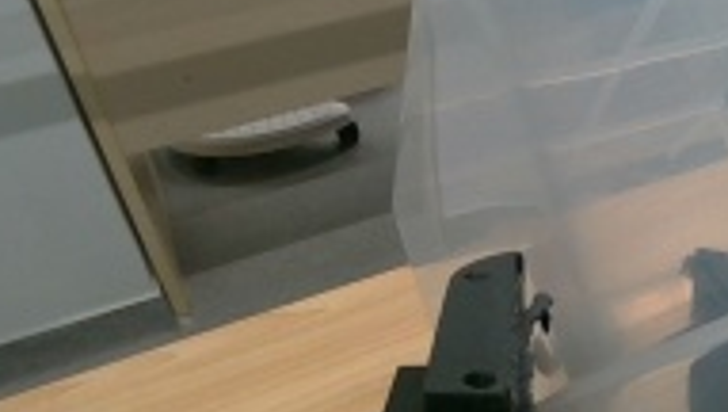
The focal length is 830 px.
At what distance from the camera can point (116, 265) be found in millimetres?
1464

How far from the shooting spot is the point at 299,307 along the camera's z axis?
496mm

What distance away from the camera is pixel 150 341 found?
150.6cm

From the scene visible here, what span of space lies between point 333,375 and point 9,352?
120.0 cm

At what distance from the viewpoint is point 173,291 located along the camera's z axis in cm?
151.2

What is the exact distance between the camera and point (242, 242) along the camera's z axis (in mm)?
1740

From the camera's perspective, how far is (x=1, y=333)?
1462 mm

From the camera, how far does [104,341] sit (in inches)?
59.32

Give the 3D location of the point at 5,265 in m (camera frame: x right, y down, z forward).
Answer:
(-0.547, 0.097, 1.414)

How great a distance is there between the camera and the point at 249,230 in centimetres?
177.3

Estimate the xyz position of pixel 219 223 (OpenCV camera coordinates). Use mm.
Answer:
(-292, 39, 1827)

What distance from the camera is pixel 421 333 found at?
45.4 cm

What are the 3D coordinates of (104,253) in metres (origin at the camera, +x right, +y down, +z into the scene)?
(-0.412, 0.082, 1.452)

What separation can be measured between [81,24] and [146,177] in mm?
362

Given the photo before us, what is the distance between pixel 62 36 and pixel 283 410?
39.96 inches
